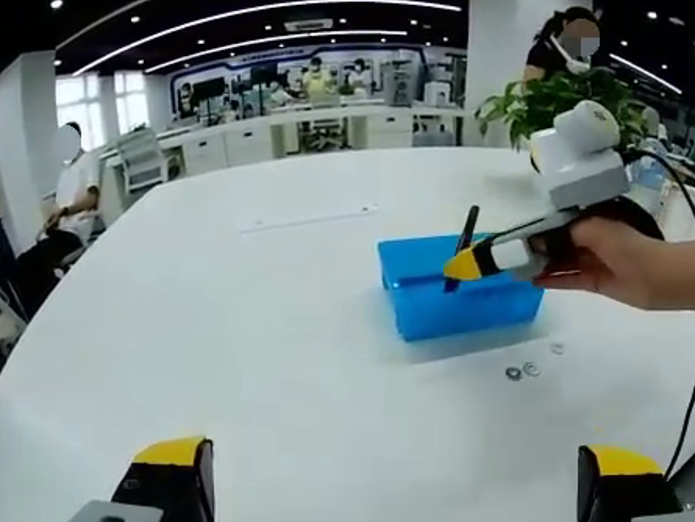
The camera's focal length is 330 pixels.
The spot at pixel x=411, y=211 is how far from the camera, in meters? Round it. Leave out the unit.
0.59

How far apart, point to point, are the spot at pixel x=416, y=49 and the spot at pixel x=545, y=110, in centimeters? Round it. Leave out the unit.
503

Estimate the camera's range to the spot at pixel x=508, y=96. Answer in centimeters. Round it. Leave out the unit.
62

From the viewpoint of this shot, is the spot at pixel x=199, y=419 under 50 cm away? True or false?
true

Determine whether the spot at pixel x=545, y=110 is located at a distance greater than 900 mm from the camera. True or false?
false

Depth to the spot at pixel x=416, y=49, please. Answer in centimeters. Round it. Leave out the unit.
444

